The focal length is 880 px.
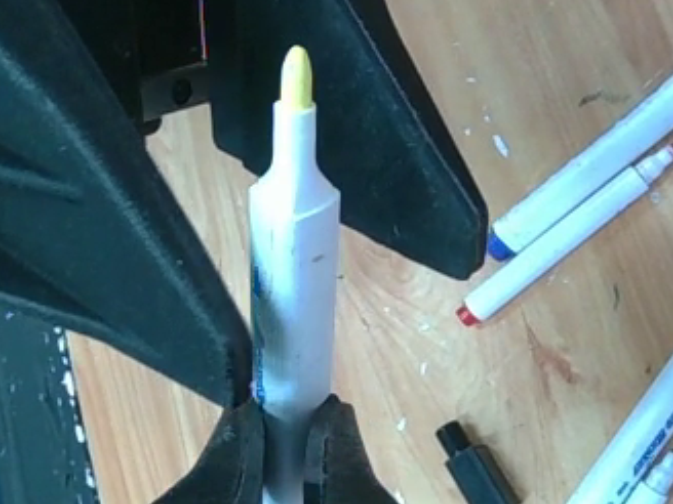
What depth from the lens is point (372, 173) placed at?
0.514 feet

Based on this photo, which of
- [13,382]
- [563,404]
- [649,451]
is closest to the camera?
[649,451]

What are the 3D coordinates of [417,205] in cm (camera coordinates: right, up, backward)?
(1.4, 0.8, -15.2)

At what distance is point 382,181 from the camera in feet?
0.511

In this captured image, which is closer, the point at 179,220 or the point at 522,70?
the point at 179,220

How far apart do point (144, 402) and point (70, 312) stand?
0.232m

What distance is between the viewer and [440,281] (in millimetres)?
302

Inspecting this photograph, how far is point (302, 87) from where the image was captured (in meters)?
0.115

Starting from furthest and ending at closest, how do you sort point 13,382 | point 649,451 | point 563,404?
point 13,382 > point 563,404 > point 649,451

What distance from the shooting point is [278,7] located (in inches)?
6.37

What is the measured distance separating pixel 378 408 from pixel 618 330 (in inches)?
3.40

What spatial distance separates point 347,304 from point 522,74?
9.9 cm

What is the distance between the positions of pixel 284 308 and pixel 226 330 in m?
0.011

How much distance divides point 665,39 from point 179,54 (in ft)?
0.535

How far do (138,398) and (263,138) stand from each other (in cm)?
21.5

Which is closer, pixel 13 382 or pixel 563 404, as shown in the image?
pixel 563 404

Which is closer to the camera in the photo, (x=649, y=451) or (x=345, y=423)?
(x=345, y=423)

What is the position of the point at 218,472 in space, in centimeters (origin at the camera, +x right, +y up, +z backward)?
(-1.4, -2.7, -10.6)

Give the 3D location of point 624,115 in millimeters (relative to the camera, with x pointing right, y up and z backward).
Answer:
(90, 42, -278)

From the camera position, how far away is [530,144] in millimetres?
293

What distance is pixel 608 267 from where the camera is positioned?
0.899ft

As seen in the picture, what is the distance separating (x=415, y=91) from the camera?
0.151m

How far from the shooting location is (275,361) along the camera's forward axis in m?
0.130
